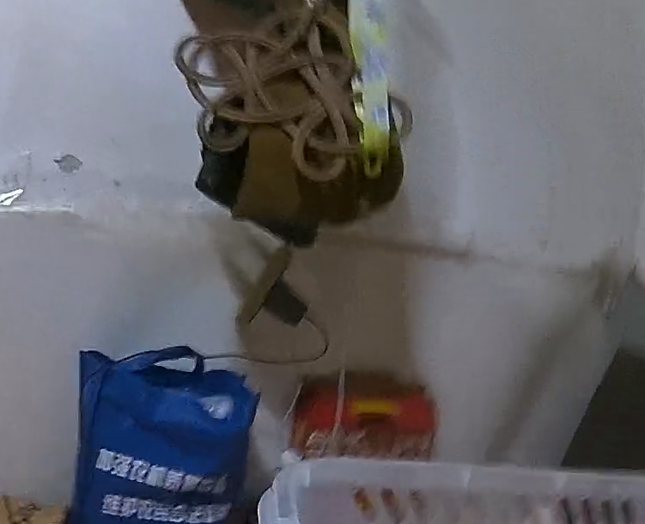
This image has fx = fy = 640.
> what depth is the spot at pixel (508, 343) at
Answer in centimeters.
124.0 centimeters
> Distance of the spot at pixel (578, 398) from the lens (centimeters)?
134.0 centimeters
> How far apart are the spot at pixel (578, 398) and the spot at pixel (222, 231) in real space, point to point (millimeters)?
878 millimeters
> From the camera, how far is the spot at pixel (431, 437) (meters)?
1.148 meters
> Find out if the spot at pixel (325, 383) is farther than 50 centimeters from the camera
yep
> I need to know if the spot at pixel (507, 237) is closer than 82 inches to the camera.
yep
